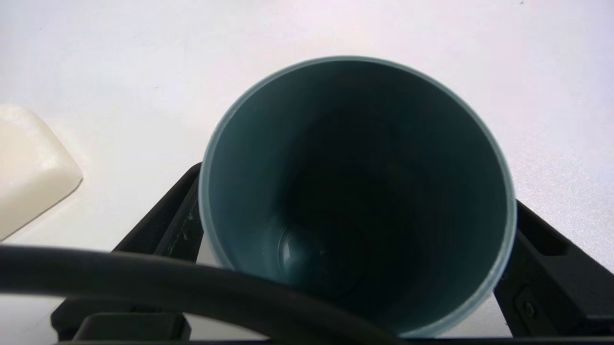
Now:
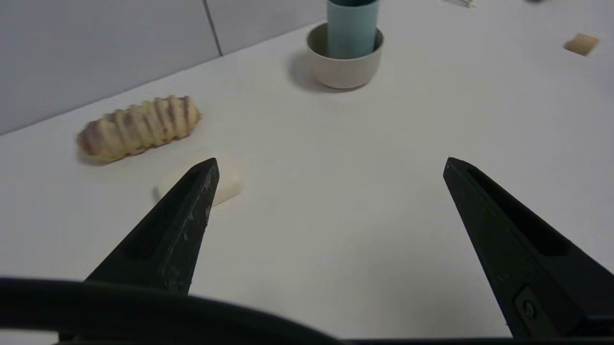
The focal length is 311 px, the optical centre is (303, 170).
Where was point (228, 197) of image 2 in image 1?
[48, 209]
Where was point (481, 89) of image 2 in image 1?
out of view
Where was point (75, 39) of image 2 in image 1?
out of view
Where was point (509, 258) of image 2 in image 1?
on the gripper
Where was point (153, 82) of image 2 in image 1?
out of view
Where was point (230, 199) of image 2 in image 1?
[57, 212]
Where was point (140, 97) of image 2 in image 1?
out of view
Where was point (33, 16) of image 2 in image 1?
out of view
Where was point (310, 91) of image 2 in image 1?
out of view
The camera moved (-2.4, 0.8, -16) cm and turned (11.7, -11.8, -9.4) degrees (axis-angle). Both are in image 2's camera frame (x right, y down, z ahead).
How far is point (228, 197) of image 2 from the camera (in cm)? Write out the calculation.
In image 1: (48, 209)
Lens distortion: small
Without the rotation = (48, 209) rotated by (-11.7, 11.8, 9.4) degrees = (127, 232)
Disparity in x = 127 - 228 = -101 px
Pixels from centre = 127 - 303 = -176 px
Depth = (focal length * move right - pixels from centre * move ahead) / disparity = (311 * (-2.4) - (-176) * (-16)) / (-101) = (-746.4 - 2816) / (-101) = -3562.4 / (-101) = 35.3 cm
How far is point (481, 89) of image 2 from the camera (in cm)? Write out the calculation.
In image 1: out of view, so can't triangulate
Depth by eye: about 43.0 cm
